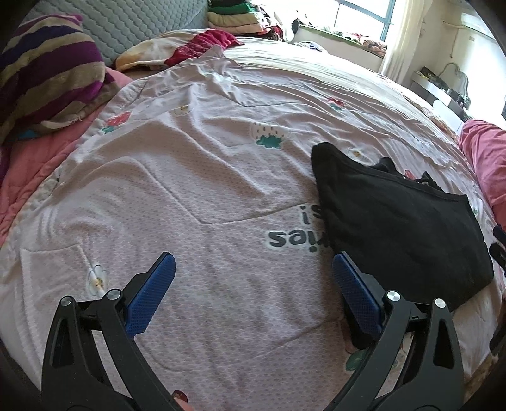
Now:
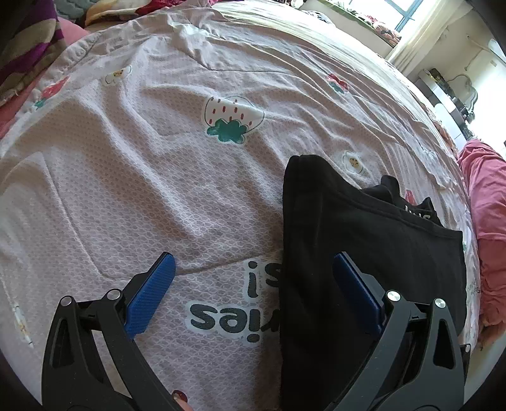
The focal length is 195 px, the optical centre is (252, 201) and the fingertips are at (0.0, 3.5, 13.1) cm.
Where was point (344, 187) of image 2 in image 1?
[349, 161]
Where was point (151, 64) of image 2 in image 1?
[201, 103]
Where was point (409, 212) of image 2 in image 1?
[406, 179]
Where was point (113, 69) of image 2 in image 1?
[175, 106]
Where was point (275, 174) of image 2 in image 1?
[304, 161]
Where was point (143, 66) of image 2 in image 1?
[197, 105]
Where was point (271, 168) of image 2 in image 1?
[301, 158]
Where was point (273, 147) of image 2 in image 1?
[300, 147]
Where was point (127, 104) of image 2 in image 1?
[198, 128]
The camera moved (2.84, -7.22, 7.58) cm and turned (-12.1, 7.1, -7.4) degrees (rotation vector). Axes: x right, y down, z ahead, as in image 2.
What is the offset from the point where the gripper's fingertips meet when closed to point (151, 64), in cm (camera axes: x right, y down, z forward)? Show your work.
In image 1: (201, 103)
Lens distortion: too large to triangulate
Depth ≈ 17.6 cm
Right of the camera ≈ -12.8 cm
Down from the camera ≈ -17.4 cm
Offset = (right, down, depth) − fingertips = (-12.8, -17.4, 17.6) − (0.0, 3.5, 13.1) = (-12.8, -20.9, 4.5) cm
Between the fingers? no
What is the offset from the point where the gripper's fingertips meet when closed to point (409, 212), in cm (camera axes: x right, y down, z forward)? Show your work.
In image 1: (406, 179)
Lens distortion: too large to triangulate
Depth ≈ 18.0 cm
Right of the camera ≈ 18.9 cm
Down from the camera ≈ 1.4 cm
Offset = (right, down, depth) − fingertips = (18.9, 1.4, 18.0) − (0.0, 3.5, 13.1) = (18.9, -2.1, 4.9) cm
Between the fingers? no
